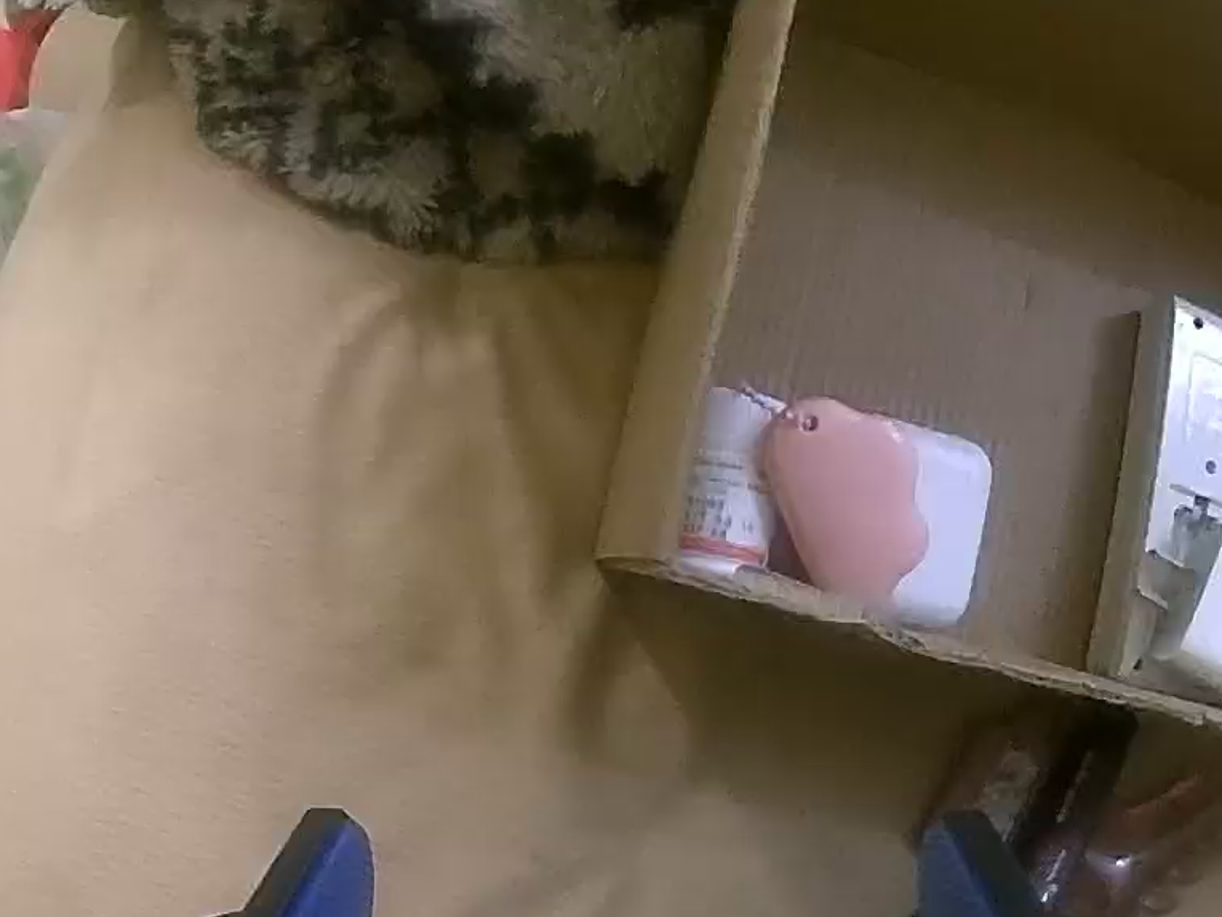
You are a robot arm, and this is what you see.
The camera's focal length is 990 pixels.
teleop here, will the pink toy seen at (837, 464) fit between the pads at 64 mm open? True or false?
true
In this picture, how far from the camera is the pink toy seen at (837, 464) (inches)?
9.3 in
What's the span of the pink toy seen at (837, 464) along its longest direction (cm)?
5.3 cm
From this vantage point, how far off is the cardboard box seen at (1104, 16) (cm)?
22.1 cm
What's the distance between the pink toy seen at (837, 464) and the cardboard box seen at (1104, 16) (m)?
0.150 m
